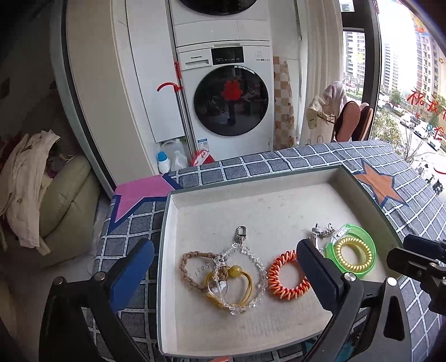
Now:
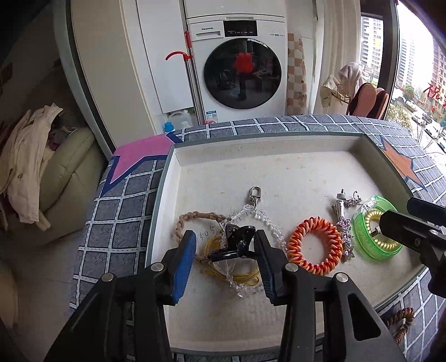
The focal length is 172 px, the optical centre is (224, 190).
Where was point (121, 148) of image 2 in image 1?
[121, 187]
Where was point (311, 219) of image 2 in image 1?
[287, 252]
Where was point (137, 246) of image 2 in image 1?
[146, 279]
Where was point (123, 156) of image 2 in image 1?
[124, 195]
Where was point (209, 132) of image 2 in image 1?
[200, 174]
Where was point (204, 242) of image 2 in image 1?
[202, 275]
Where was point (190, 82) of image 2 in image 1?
[180, 112]
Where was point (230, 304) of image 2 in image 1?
[224, 321]
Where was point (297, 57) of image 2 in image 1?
[283, 80]
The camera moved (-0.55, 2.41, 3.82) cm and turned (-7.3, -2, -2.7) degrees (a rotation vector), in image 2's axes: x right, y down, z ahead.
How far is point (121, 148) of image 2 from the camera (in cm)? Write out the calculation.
Same point in image 1: (121, 187)
Lens distortion: too large to triangulate
Depth ≈ 28.5 cm
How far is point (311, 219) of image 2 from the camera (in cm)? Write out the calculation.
Same point in image 1: (287, 252)
Lens distortion: too large to triangulate
Depth ≈ 13.9 cm
